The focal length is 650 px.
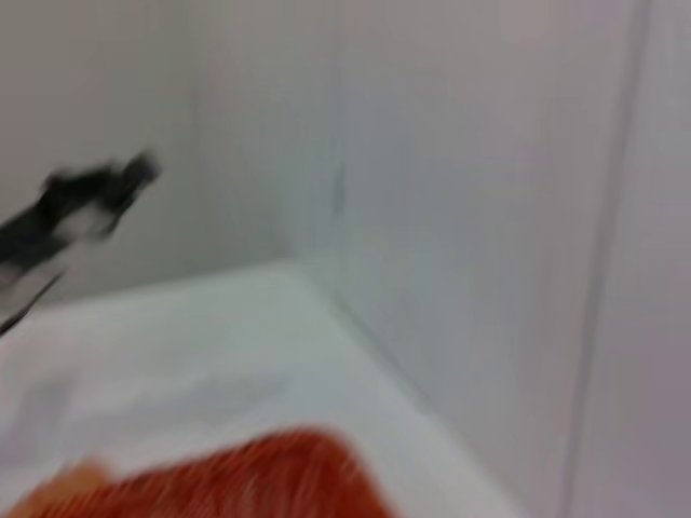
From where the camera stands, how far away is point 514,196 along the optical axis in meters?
0.44

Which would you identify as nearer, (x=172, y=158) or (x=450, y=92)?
(x=450, y=92)

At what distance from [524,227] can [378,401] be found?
0.25 metres

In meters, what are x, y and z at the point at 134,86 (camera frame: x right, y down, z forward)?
(-0.358, -0.285, 1.080)

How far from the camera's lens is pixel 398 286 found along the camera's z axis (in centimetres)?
62.9

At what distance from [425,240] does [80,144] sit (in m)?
0.73

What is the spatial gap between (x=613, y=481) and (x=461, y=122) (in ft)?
0.86

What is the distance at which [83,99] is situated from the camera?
3.439 ft

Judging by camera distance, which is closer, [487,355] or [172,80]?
[487,355]

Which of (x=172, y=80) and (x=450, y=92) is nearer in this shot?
(x=450, y=92)

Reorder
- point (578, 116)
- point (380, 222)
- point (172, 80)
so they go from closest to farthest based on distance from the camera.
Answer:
point (578, 116) → point (380, 222) → point (172, 80)

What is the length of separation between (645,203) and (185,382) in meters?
0.47

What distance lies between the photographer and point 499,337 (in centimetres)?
48.3

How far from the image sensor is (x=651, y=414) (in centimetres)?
35.8

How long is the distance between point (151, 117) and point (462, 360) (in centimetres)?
78.3

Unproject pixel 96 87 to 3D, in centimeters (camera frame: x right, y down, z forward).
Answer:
(-40.9, -27.6, 105.3)

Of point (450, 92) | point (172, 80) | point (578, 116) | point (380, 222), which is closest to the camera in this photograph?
point (578, 116)

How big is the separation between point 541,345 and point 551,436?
0.206ft

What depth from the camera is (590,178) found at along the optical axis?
0.38 m

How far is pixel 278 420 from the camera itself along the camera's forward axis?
59.4 cm

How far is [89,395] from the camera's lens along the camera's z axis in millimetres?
644

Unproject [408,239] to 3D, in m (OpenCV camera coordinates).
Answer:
(0.051, -0.020, 0.595)

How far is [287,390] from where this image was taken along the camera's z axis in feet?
2.09
